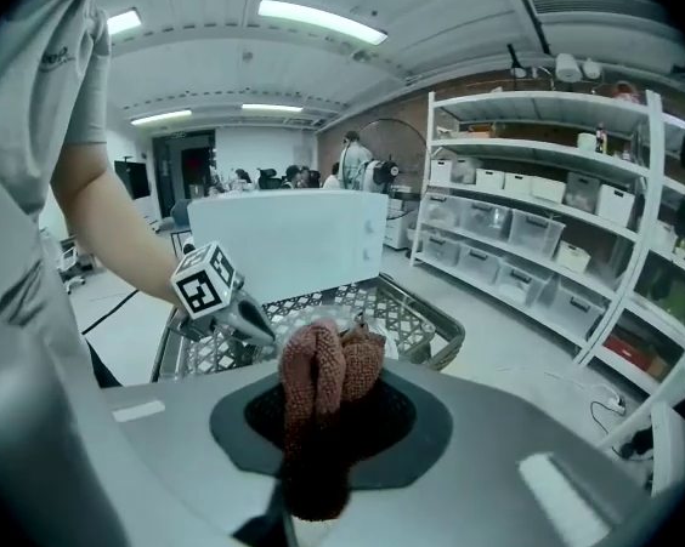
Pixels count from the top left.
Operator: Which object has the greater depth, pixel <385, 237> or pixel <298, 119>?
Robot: pixel <298, 119>
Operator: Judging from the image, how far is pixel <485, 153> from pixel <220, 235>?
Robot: around 2.3 m
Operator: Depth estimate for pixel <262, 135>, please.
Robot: around 4.0 m
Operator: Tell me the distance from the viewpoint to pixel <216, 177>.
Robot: around 2.6 m
